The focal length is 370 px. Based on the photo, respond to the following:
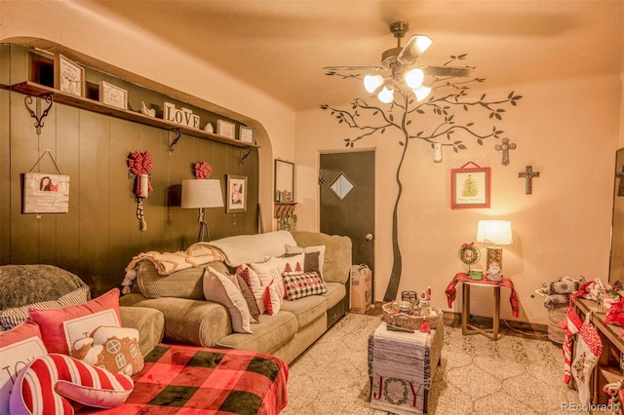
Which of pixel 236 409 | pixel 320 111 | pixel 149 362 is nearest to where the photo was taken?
pixel 236 409

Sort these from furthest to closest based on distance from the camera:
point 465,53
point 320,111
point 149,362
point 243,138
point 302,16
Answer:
1. point 320,111
2. point 243,138
3. point 465,53
4. point 302,16
5. point 149,362

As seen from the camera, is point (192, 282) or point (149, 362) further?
point (192, 282)

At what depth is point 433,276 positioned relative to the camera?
4363 millimetres

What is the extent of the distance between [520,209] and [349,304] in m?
2.15

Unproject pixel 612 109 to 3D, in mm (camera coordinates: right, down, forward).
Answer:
(2988, -973, 3652)

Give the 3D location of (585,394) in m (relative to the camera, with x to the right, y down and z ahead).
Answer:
(1.75, 1.20, 2.36)

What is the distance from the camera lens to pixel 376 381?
7.98 feet

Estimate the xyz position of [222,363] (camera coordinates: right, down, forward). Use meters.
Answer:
(-0.48, 0.84, 1.96)

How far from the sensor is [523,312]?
3.98 m

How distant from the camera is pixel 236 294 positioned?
2.49 meters

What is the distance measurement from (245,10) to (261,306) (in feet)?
6.93

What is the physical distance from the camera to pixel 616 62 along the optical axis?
3219 mm

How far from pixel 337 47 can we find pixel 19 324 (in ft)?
8.73

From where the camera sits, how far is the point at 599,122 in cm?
370

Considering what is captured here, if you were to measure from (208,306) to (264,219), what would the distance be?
2.25 m

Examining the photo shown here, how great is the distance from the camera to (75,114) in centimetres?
243

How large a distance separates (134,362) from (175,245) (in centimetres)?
159

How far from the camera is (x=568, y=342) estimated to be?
2695 mm

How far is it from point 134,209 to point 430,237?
126 inches

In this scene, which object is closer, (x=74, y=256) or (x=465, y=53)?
(x=74, y=256)

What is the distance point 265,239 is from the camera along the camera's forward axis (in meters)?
3.83

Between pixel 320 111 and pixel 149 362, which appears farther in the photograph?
pixel 320 111
